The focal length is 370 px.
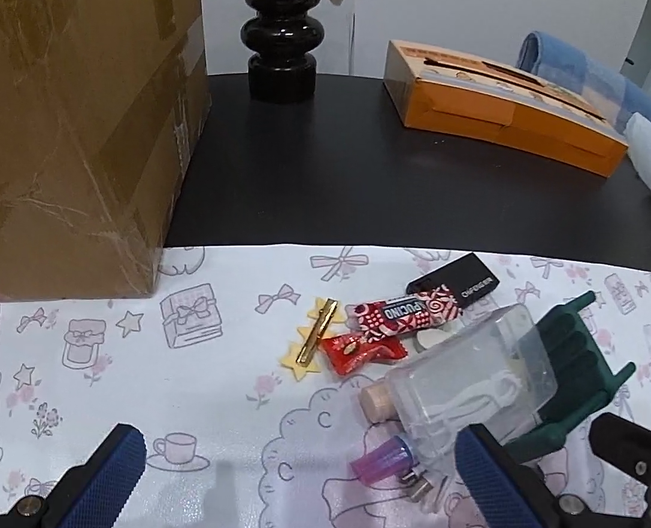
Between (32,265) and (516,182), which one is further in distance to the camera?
(516,182)

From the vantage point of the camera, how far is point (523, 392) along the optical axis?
0.152 meters

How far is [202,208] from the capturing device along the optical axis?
0.271 meters

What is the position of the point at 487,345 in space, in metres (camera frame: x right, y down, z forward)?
(0.076, 0.036, 0.157)

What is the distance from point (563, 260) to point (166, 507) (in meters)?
0.348

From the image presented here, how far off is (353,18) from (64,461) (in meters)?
1.036

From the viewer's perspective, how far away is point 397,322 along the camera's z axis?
201 millimetres

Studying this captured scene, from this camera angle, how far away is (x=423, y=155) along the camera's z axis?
13.60 inches

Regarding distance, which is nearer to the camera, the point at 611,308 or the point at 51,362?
the point at 51,362

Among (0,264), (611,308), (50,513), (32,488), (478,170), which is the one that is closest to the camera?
(50,513)

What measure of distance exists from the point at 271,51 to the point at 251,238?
0.227 m

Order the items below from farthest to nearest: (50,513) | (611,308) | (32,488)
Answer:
(611,308) > (32,488) > (50,513)

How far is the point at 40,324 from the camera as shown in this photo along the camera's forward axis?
0.641 ft

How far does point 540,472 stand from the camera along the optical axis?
167mm

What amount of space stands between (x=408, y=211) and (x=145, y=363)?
220 mm

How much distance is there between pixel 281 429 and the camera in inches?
6.90

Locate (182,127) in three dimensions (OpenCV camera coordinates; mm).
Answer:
(-110, -112, 263)

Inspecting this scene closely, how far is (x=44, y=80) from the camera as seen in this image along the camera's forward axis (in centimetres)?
9.7

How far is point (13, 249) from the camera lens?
16.3cm

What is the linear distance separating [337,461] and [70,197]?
18.9 cm

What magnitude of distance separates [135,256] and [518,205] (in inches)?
12.72

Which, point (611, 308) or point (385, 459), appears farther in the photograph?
point (611, 308)

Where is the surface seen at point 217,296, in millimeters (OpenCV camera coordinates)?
(-67, 19, 223)
